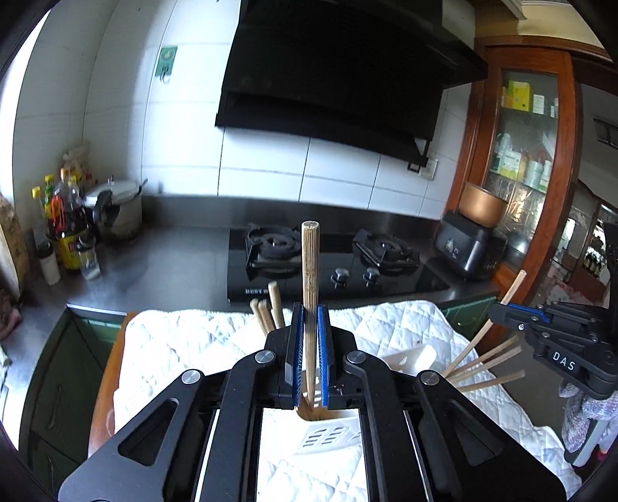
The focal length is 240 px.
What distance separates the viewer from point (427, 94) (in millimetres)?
764

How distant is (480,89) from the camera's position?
823mm

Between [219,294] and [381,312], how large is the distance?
1.265 ft

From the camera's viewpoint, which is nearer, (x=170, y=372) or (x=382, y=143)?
(x=170, y=372)

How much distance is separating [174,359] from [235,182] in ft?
2.26

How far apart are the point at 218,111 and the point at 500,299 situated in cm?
139.1

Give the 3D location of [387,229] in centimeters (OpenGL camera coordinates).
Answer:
(36.2, 9.7, -110.3)

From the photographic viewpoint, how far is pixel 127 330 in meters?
0.33

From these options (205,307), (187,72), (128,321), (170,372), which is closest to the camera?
(170,372)

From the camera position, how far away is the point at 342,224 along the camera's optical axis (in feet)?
3.36

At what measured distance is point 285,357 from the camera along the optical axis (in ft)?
0.28

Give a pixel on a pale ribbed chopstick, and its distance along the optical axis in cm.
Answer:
(310, 278), 11.2 cm

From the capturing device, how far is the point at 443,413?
0.158 ft

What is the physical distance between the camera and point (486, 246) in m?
0.75

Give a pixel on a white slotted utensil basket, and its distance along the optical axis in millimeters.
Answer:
(328, 436), 196 millimeters

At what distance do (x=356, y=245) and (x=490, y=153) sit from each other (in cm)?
88.4

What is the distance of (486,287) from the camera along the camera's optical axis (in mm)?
824

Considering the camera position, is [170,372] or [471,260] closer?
[170,372]

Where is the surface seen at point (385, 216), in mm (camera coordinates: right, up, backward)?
(343, 155, -1069)
